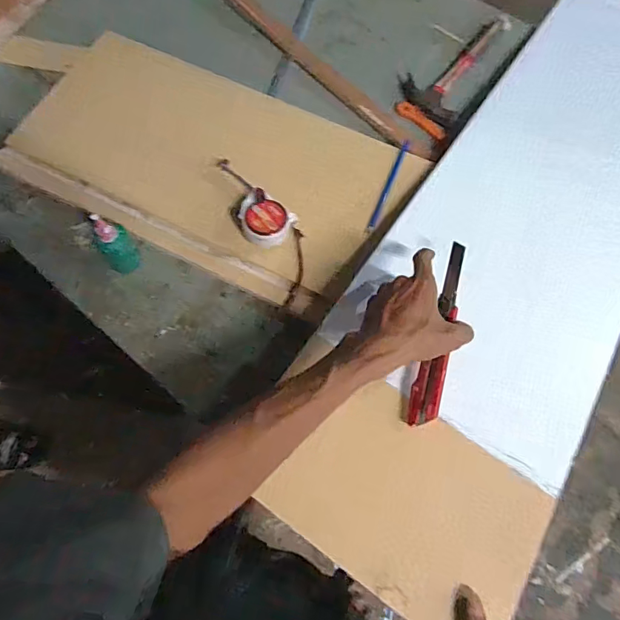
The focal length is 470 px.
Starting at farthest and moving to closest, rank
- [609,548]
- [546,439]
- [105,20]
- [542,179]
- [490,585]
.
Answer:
[609,548], [105,20], [542,179], [546,439], [490,585]

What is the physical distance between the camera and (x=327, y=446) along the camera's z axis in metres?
0.512

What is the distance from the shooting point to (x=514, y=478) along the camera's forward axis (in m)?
0.498

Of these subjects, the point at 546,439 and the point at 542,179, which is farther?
the point at 542,179

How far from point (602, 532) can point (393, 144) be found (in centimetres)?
113.3

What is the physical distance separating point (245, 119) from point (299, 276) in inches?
10.87

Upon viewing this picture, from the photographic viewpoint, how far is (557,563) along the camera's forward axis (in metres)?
1.233

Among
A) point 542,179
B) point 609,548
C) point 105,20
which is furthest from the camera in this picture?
point 609,548

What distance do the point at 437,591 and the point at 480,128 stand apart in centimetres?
58.9

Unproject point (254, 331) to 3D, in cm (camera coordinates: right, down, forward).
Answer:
(-7.2, 2.5, 61.0)

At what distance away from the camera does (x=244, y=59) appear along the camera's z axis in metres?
0.926

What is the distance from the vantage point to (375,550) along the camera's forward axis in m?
0.481

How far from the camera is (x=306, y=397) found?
41.4 centimetres

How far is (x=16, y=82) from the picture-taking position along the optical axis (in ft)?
2.358

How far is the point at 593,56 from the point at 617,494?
1073 mm

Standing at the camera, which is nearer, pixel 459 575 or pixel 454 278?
pixel 459 575

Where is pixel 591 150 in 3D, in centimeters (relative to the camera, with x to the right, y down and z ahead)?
(42.0, -24.1, 68.5)

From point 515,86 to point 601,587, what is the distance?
1.190 m

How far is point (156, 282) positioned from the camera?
2.082 feet

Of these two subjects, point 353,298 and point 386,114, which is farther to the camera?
point 386,114

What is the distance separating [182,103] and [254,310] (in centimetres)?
35.9

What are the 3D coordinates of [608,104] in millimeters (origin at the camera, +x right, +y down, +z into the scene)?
(466, -323, 710)

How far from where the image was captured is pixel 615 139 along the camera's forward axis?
2.247 feet
